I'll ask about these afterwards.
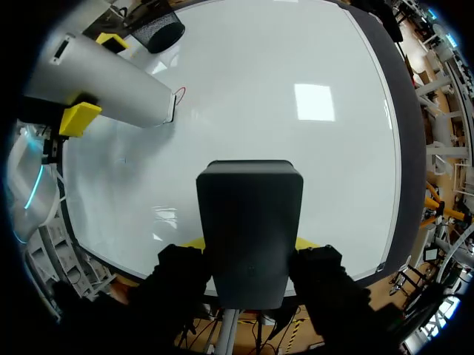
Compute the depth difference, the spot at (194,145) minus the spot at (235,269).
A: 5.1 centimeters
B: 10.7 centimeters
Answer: B: 10.7 centimeters
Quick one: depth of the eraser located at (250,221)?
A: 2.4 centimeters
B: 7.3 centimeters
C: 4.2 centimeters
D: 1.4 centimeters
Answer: B: 7.3 centimeters
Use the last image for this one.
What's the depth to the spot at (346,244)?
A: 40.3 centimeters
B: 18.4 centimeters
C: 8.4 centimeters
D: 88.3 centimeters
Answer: B: 18.4 centimeters
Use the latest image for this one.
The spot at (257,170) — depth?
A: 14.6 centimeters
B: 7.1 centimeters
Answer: B: 7.1 centimeters
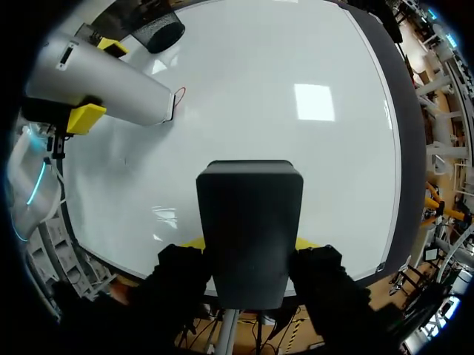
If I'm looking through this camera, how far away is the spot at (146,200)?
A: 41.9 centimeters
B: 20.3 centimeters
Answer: B: 20.3 centimeters
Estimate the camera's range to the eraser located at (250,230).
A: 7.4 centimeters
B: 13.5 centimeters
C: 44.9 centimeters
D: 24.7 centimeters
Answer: A: 7.4 centimeters
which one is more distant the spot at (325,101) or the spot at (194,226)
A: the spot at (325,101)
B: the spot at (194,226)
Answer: B: the spot at (194,226)
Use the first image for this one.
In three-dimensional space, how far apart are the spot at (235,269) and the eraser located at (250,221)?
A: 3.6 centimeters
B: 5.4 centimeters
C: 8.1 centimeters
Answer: A: 3.6 centimeters
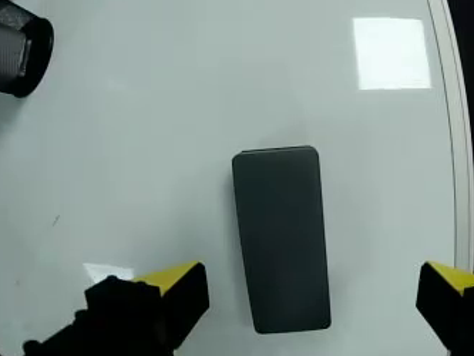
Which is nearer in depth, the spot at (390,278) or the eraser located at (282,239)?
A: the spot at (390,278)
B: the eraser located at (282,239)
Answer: B: the eraser located at (282,239)
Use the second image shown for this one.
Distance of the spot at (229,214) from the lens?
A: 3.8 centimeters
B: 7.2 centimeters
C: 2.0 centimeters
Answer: B: 7.2 centimeters
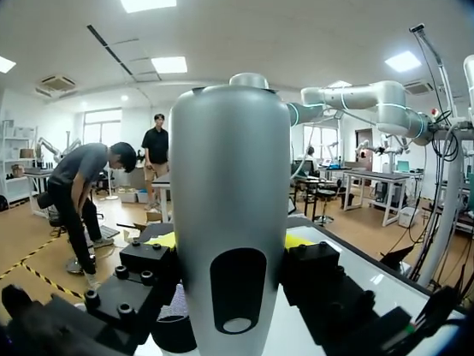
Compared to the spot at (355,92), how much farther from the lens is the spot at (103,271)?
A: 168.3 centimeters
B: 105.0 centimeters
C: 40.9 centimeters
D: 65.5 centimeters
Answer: D: 65.5 centimeters
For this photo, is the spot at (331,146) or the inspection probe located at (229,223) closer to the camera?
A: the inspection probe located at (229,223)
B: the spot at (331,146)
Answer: A: the inspection probe located at (229,223)
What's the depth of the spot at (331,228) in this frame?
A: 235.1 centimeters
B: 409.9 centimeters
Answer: A: 235.1 centimeters
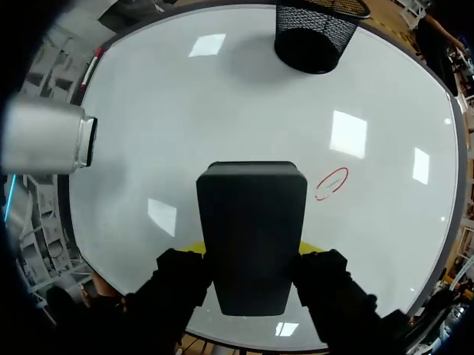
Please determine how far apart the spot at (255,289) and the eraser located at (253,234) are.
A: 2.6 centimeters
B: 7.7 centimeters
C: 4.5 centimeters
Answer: C: 4.5 centimeters
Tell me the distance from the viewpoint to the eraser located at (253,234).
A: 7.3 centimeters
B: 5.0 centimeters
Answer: A: 7.3 centimeters
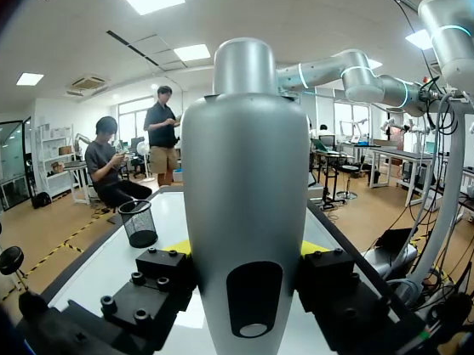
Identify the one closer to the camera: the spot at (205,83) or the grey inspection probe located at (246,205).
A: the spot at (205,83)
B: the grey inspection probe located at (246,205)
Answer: B: the grey inspection probe located at (246,205)
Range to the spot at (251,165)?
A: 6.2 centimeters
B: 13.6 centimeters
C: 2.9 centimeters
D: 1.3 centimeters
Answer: A: 6.2 centimeters
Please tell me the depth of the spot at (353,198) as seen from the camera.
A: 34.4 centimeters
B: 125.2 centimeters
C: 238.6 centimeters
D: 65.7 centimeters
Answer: C: 238.6 centimeters
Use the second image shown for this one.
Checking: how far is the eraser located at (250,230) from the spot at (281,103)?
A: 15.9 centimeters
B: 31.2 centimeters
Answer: A: 15.9 centimeters
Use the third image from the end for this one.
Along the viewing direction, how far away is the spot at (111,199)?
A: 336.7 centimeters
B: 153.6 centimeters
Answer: A: 336.7 centimeters
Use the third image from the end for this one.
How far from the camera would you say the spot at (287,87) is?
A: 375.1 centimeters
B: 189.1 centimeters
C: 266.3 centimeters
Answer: A: 375.1 centimeters
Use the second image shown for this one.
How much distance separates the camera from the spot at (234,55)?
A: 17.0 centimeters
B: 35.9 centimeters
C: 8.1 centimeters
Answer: A: 17.0 centimeters
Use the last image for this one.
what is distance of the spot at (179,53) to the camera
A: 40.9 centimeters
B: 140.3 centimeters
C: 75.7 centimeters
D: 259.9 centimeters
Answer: D: 259.9 centimeters
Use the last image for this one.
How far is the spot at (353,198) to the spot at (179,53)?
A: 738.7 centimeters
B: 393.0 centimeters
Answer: B: 393.0 centimeters
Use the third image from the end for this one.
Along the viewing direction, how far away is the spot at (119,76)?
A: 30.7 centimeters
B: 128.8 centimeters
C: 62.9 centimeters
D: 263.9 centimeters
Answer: D: 263.9 centimeters
